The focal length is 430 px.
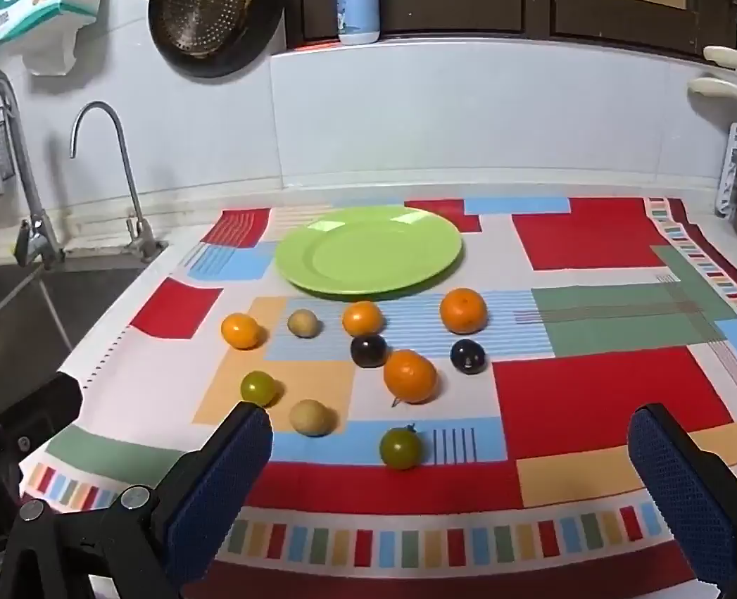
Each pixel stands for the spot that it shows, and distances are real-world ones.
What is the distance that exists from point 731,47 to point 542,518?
2.580 feet

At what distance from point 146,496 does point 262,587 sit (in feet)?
0.602

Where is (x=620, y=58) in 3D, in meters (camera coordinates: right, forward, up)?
(0.340, 0.462, 0.342)

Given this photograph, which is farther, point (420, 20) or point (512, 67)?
point (420, 20)

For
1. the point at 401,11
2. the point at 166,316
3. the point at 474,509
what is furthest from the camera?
the point at 401,11

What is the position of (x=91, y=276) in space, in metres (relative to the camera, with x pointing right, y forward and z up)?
(-0.472, 0.622, 0.031)

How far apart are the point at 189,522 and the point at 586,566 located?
0.716ft

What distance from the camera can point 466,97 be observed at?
53.7 centimetres

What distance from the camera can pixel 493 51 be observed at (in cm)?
49.5

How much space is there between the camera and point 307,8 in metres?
0.548

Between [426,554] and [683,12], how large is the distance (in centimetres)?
79.3

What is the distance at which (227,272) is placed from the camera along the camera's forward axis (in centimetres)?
52.4

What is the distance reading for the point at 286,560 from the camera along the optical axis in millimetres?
220

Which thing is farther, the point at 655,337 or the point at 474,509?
the point at 655,337

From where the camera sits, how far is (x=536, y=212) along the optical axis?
0.569 meters

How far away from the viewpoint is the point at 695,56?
0.475m

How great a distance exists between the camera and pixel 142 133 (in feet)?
2.038

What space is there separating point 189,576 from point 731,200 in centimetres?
77.9

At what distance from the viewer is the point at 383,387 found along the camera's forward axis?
0.336 metres

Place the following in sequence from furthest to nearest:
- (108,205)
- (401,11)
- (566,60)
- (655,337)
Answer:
(108,205) > (401,11) > (566,60) > (655,337)

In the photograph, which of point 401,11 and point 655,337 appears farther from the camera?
point 401,11

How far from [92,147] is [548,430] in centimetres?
82.2

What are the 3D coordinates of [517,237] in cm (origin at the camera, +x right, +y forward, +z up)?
(18.8, 52.4, 7.9)
